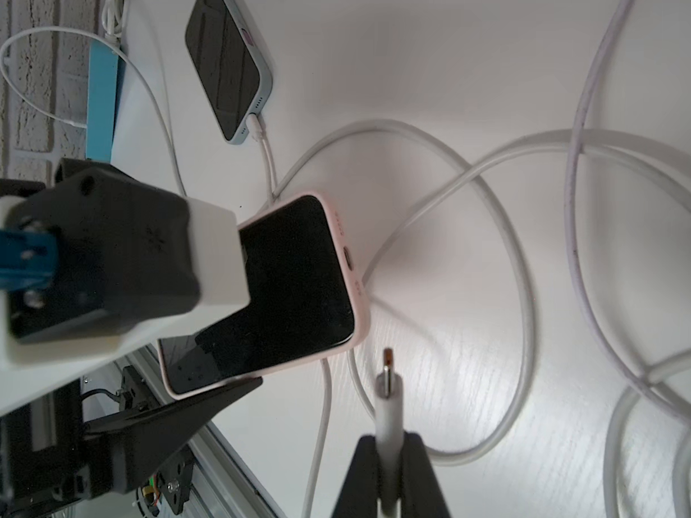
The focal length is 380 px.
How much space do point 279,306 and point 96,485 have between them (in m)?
0.10

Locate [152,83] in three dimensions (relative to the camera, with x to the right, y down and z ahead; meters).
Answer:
(-0.238, -0.208, 0.507)

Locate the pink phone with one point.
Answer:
[291, 287]

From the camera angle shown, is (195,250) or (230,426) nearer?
(195,250)

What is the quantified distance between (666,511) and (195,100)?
1.558 ft

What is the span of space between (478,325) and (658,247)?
0.09 m

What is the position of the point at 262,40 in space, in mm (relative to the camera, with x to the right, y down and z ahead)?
(-68, -175, 331)

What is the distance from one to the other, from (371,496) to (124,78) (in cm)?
66.3

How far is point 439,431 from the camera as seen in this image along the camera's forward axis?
21.1 centimetres

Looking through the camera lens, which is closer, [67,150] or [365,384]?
[365,384]

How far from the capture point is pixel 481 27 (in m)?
0.18

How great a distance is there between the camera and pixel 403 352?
0.749 ft

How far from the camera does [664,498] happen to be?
135 mm

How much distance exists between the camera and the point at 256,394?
34.8 centimetres

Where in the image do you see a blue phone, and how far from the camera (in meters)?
[227, 60], 0.355 meters

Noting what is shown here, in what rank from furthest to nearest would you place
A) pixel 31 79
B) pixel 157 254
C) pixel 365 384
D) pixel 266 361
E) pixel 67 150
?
pixel 67 150
pixel 31 79
pixel 365 384
pixel 266 361
pixel 157 254

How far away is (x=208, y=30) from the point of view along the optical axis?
1.247ft

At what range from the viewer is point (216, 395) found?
207 mm

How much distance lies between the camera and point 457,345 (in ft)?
0.66

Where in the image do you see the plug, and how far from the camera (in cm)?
(388,409), 8.1 cm
